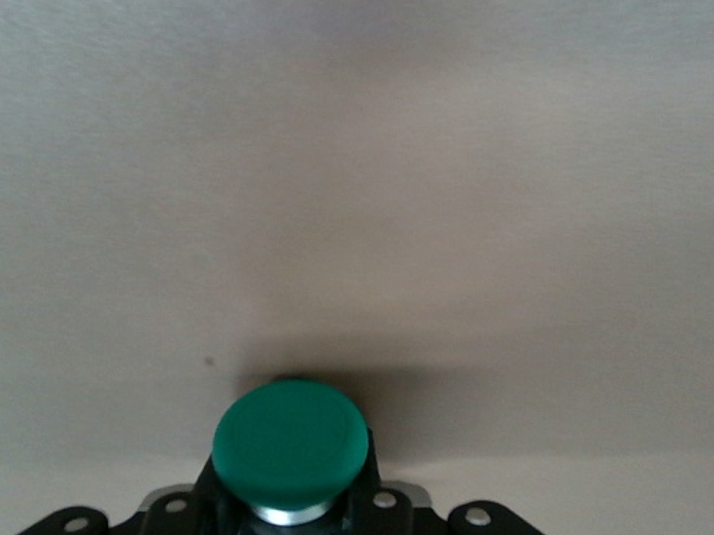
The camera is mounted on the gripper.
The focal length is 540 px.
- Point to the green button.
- x=291, y=445
